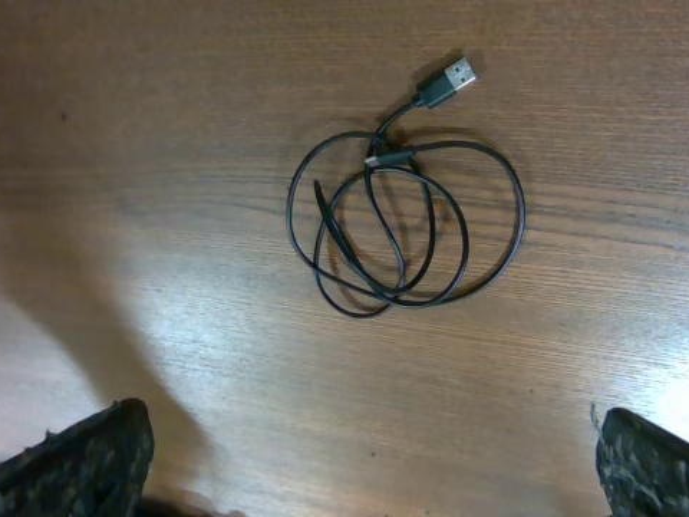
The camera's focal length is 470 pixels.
which one closer to camera, the point at (550, 142) or the point at (131, 466)?
(A) the point at (131, 466)
(B) the point at (550, 142)
A
Okay, the point at (627, 474) versus the point at (455, 33): which one's closer to the camera?
(A) the point at (455, 33)
(B) the point at (627, 474)
B
Depth reading at the point at (197, 323)?
(A) 26.7 inches
(B) 14.8 inches
B
How far does the point at (6, 266) lie from the point of view of this shot?
(A) 81.4 inches
(B) 16.9 inches
(C) 37.1 inches
(D) 178.5 inches
B
How far is the point at (65, 322) from me, looking through this camera?
(A) 27.4 inches
(B) 44.3 inches
(C) 10.5 inches
(D) 16.9 inches
D
